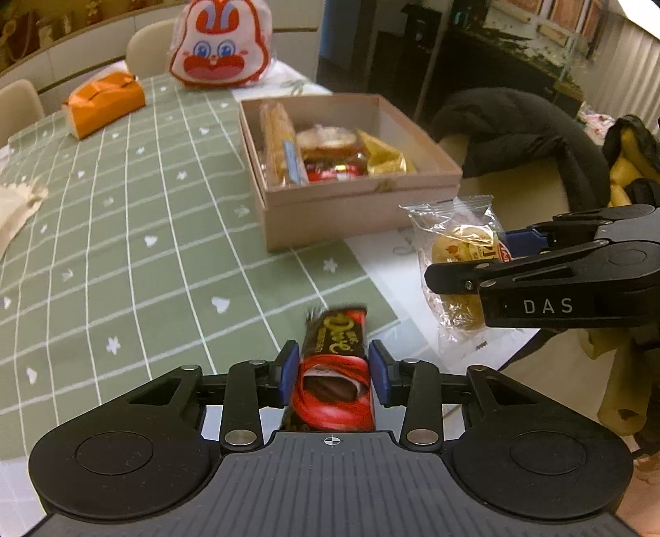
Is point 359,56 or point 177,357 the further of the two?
point 359,56

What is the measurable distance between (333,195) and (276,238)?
61 millimetres

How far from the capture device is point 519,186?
52.7cm

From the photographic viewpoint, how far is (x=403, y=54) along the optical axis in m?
1.74

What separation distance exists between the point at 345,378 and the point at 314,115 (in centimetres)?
35.1

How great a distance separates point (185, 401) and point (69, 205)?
0.38 meters

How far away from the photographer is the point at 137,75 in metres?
0.83

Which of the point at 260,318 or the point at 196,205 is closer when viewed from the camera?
the point at 260,318

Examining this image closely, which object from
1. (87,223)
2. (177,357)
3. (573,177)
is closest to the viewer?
(177,357)

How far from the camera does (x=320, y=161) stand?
33.1 cm

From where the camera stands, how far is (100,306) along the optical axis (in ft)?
0.70

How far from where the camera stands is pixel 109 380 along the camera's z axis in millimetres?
181

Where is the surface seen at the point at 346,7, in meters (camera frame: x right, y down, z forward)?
(0.161, -2.737, 2.310)

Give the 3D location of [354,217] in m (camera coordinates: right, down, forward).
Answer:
(0.021, -0.050, 0.277)

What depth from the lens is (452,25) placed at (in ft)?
4.86

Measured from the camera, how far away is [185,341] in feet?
0.70

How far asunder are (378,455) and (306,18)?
158.3cm

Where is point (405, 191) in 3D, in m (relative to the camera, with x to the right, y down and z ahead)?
(0.069, -0.075, 0.274)

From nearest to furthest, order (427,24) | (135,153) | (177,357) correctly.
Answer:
(177,357)
(135,153)
(427,24)

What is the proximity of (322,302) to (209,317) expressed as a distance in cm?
9.1

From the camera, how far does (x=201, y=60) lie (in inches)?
17.58

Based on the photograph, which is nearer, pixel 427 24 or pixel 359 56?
pixel 427 24

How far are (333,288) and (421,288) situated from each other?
80 mm
